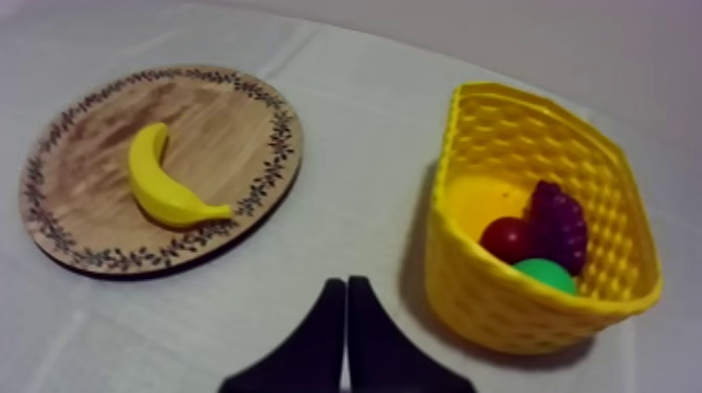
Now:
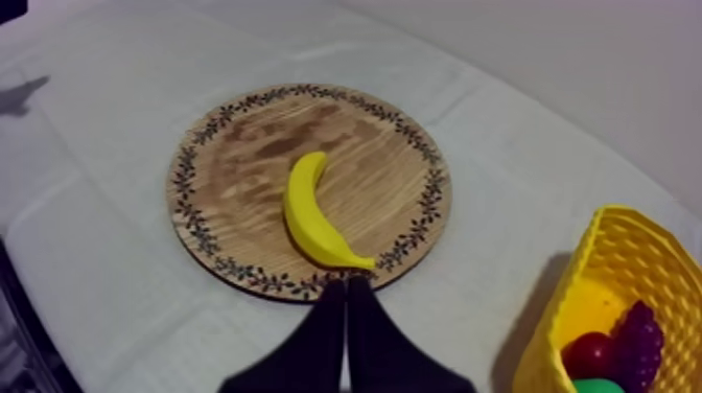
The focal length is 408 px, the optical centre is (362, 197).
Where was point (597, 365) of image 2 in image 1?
[517, 248]
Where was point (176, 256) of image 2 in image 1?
[36, 265]
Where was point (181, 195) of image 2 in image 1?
[33, 204]
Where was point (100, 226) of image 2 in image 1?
out of view
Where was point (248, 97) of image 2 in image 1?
[86, 98]
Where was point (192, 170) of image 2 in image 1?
[41, 178]
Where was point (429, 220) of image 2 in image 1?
[283, 157]
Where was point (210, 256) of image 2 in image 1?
[67, 252]
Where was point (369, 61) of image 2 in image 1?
[202, 39]
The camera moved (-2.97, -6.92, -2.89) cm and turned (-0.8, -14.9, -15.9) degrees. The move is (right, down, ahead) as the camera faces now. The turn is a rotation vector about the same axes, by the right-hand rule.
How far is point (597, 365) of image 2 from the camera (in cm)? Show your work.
Match in image 1: (517, 248)
Lens distortion: too large to triangulate
Estimated depth ≈ 29.5 cm
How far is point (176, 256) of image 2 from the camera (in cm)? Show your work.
Match in image 1: (36, 265)
Lens distortion: too large to triangulate
Estimated depth ≈ 34.8 cm
